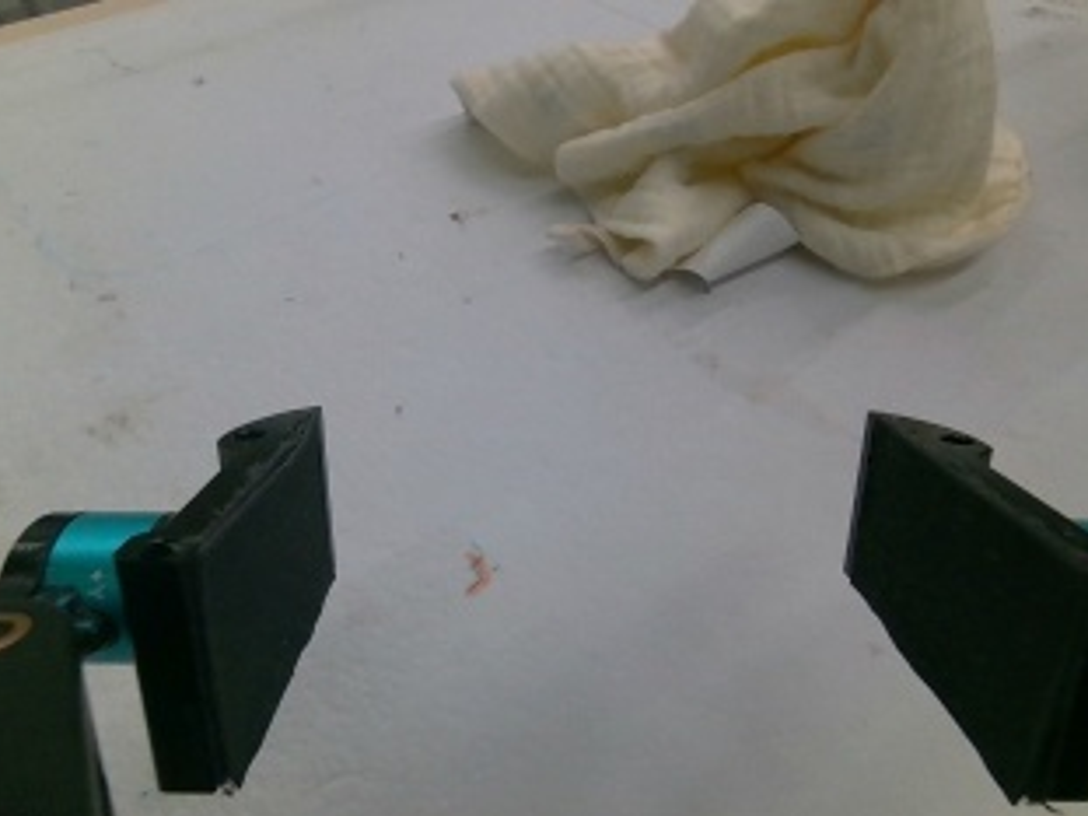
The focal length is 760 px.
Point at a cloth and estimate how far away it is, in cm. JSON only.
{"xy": [806, 141], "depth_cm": 23.9}
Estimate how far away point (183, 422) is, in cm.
20.4
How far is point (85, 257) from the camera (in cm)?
24.9
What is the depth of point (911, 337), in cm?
22.6
